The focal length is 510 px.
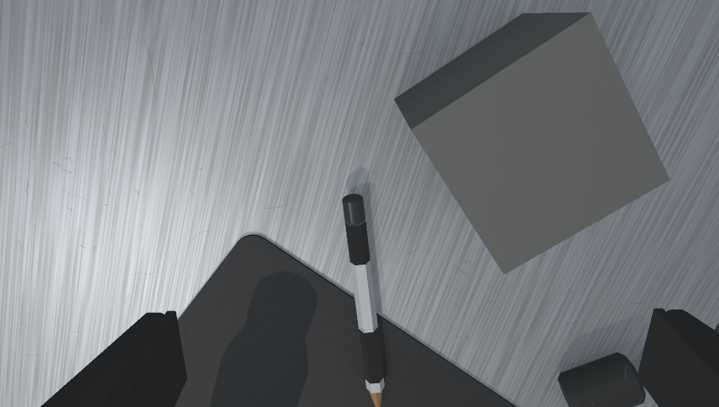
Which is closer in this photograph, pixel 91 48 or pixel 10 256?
pixel 91 48

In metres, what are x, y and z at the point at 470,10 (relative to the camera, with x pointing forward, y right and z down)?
(0.213, 0.047, -0.081)

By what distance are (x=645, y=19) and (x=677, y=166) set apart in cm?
7.1

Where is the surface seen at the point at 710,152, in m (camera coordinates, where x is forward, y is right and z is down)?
(0.237, 0.163, -0.024)

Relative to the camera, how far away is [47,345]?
0.872 feet

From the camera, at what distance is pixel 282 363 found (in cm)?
27.1

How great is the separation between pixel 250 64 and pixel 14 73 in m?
0.101

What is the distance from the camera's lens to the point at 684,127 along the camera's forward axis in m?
0.233

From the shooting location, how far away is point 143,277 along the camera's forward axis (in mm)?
253

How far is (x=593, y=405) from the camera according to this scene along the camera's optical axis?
25.9cm

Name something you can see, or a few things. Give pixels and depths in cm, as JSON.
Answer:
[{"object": "pencil", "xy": [364, 294], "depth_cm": 24.7}, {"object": "block", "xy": [534, 134], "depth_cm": 16.6}, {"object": "charger", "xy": [604, 383], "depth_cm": 25.7}]

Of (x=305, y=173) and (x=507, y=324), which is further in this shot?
(x=507, y=324)

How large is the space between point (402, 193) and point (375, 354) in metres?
0.085

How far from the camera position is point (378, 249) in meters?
0.251

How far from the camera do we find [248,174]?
236mm

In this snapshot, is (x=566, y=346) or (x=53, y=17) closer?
(x=53, y=17)

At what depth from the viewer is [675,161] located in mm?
238

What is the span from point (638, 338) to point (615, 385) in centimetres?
3.3
